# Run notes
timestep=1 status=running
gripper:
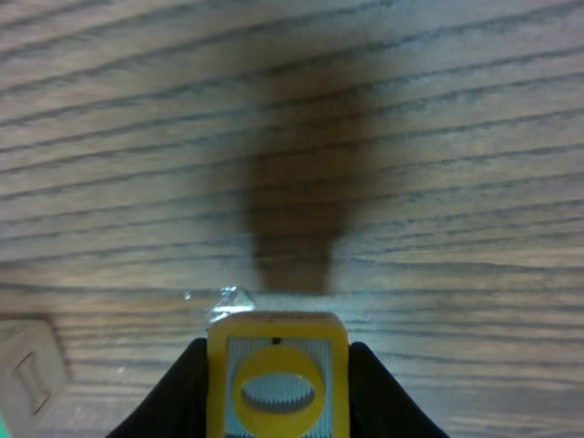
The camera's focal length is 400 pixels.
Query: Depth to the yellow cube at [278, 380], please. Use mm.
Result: 81
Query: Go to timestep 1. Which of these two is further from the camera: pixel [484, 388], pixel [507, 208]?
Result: pixel [484, 388]
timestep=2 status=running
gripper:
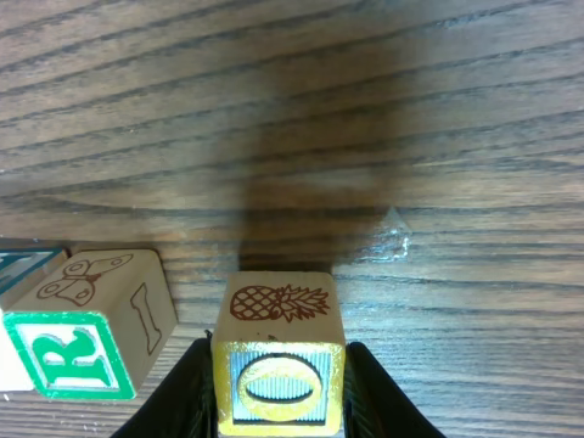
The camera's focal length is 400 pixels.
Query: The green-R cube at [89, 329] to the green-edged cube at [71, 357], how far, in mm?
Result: 12
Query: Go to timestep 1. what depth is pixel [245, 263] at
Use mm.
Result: 127
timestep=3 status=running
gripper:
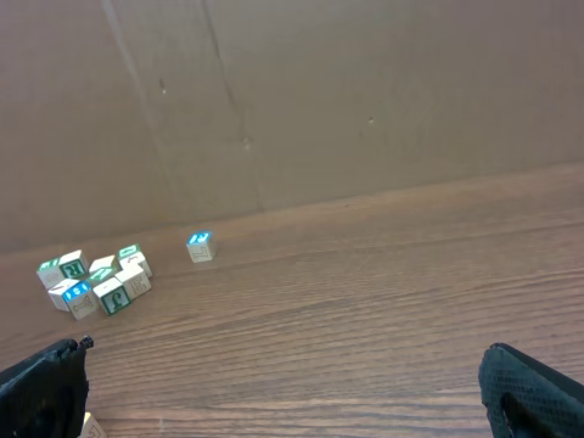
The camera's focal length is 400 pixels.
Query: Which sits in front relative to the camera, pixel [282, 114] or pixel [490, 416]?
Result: pixel [490, 416]
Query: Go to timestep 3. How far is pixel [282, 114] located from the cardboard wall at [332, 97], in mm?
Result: 77
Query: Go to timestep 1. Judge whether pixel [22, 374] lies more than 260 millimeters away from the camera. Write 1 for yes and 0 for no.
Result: 0
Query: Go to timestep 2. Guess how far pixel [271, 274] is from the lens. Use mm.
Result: 109
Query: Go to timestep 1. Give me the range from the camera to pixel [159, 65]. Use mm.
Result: 107
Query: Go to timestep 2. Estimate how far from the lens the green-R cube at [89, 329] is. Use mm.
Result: 97
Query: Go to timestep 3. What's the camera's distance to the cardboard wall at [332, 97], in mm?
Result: 566
